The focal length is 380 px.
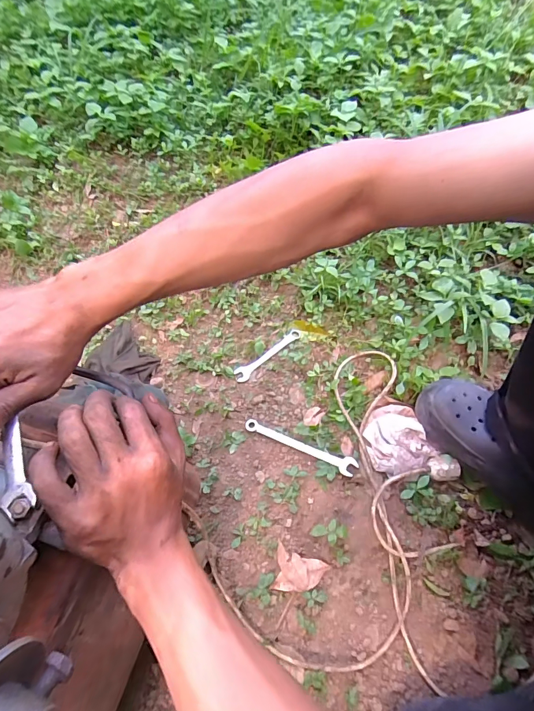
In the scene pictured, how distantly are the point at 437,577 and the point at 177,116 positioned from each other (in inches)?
42.34

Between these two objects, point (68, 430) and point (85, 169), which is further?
point (85, 169)

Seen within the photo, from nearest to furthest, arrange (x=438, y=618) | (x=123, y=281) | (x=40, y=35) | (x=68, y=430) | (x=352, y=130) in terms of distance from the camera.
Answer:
1. (x=68, y=430)
2. (x=123, y=281)
3. (x=438, y=618)
4. (x=352, y=130)
5. (x=40, y=35)

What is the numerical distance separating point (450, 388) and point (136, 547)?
48.1 centimetres

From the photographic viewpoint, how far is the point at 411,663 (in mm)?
485

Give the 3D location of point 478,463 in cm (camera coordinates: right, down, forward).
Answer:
(29.8, 15.2, 53.6)

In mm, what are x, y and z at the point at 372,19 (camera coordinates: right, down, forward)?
(273, -870, 985)

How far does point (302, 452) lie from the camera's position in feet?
1.997

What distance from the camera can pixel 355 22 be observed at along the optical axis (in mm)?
973

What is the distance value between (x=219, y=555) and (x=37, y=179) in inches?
35.57

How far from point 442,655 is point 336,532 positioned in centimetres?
19.3

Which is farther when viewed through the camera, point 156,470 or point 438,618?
point 438,618

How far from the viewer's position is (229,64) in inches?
37.87

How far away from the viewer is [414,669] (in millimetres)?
482

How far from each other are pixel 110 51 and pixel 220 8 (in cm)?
36.1

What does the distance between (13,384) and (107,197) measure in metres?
0.736

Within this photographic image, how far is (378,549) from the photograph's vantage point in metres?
0.545

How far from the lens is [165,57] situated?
3.314ft

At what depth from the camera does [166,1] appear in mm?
1052

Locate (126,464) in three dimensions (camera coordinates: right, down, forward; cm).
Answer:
(-9.5, 7.4, 25.7)

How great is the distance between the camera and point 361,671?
0.483 meters

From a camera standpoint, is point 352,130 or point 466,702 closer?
point 466,702

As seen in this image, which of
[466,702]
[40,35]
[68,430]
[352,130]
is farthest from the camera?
[40,35]
